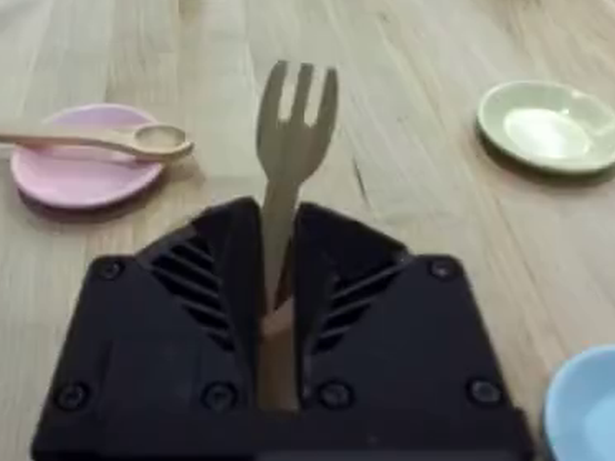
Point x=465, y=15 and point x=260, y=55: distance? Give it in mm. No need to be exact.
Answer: About 169 mm.
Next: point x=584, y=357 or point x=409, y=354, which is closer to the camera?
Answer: Point x=409, y=354.
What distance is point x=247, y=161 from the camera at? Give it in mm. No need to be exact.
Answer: About 322 mm.
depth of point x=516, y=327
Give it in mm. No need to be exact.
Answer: About 254 mm.
